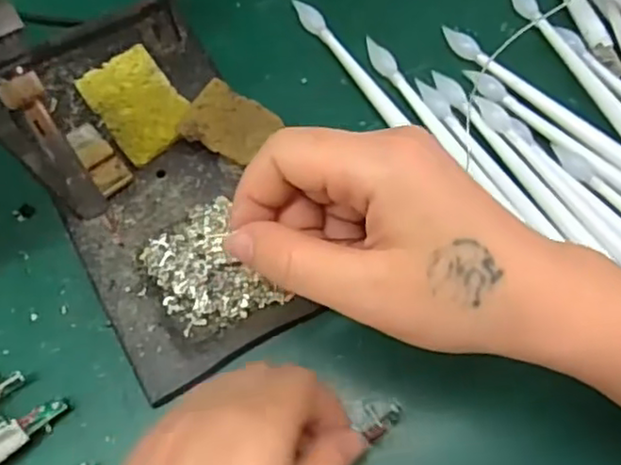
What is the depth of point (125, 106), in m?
0.319
